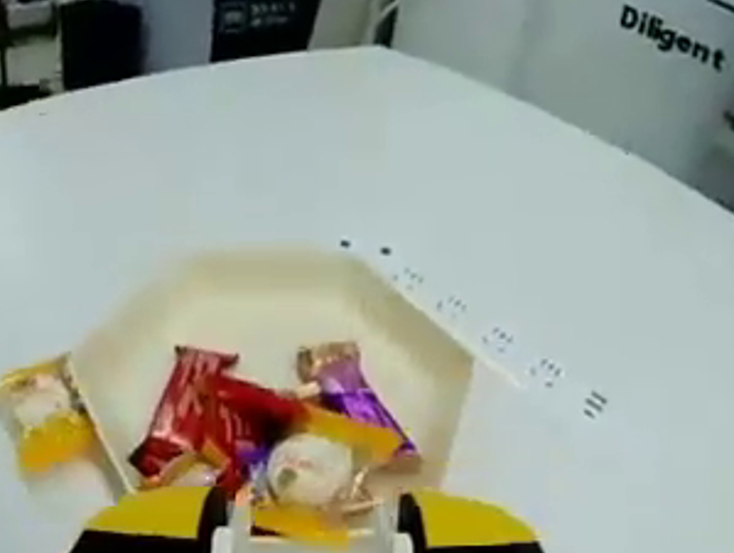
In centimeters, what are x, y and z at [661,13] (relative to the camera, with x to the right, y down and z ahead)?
(140.3, -117.4, 189.5)

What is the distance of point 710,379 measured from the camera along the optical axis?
37.1 centimetres

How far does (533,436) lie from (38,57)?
391.6 centimetres

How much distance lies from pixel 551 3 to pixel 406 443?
255.9cm

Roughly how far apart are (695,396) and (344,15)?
2.444 meters

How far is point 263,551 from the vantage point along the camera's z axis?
0.711ft

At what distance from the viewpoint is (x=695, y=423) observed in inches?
12.89

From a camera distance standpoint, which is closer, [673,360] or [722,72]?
[673,360]

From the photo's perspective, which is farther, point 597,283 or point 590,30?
point 590,30

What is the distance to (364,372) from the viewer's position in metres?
0.314

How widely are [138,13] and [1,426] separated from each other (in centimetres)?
254.8

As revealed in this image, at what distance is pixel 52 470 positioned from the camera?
0.716ft

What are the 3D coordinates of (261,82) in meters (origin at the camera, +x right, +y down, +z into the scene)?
(-0.152, -0.289, 0.722)

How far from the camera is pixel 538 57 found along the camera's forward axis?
2356mm

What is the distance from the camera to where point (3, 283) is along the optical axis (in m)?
0.310

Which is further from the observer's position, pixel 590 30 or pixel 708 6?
pixel 590 30

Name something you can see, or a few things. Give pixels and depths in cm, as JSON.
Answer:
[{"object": "red packet", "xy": [190, 409], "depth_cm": 24.8}, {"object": "cream hexagonal tray", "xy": [227, 308], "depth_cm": 33.1}, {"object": "yellow packet", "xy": [42, 409], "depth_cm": 22.3}]

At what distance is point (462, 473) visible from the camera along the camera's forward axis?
10.76 inches
